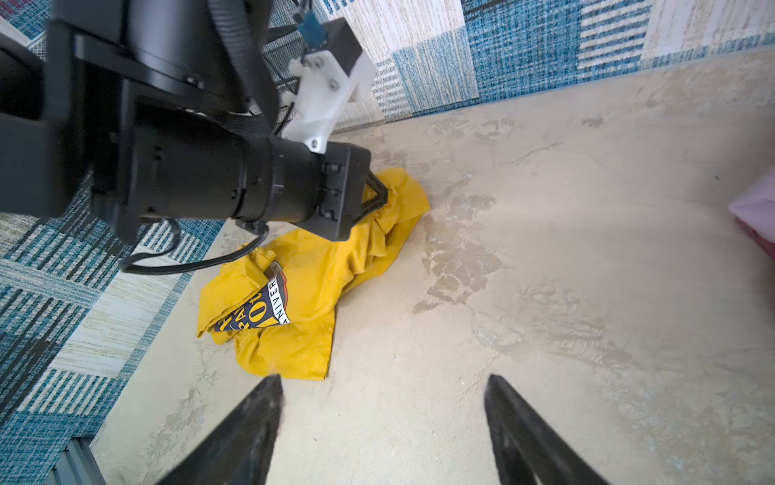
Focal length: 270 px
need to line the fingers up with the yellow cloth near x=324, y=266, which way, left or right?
The yellow cloth near x=324, y=266? left.
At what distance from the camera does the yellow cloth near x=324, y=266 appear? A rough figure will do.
About 0.39 meters.
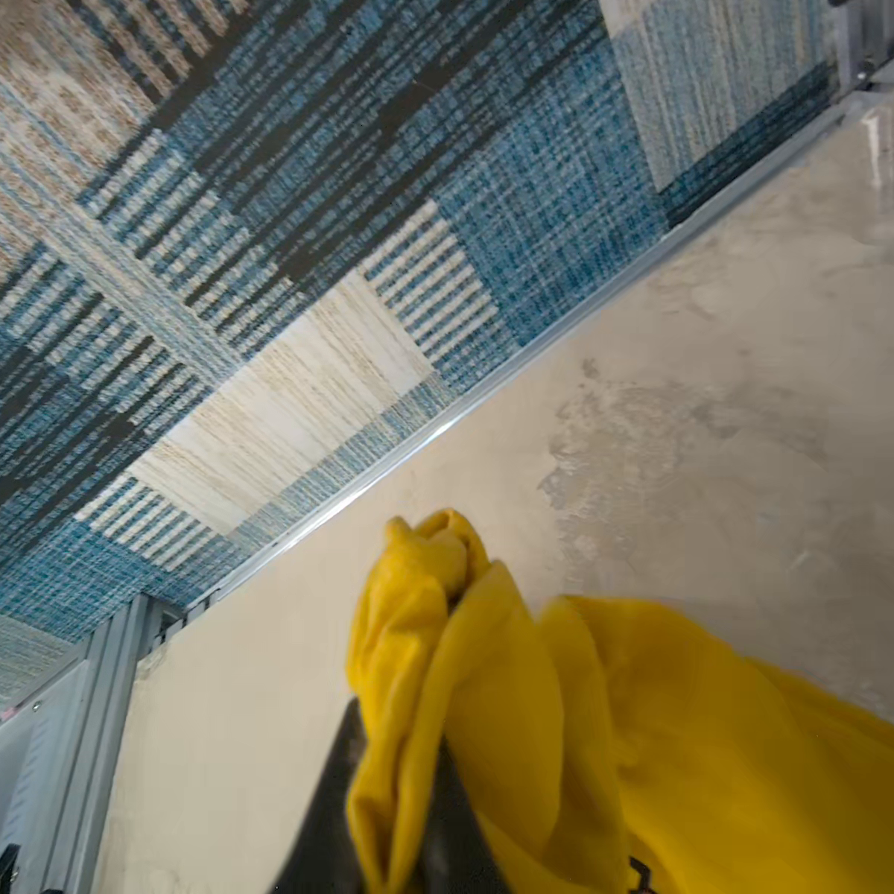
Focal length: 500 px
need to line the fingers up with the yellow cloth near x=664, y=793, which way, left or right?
The yellow cloth near x=664, y=793? right.
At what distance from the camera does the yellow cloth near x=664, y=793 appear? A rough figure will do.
About 0.15 meters.
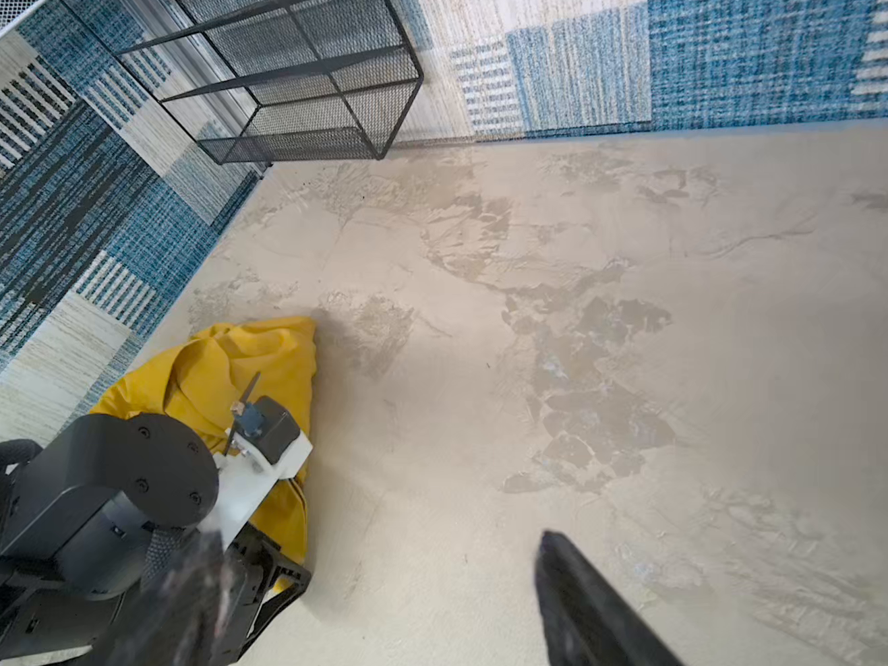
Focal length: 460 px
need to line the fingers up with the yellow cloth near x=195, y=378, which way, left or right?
The yellow cloth near x=195, y=378? left.
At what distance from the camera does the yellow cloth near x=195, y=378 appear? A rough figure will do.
About 0.42 meters.
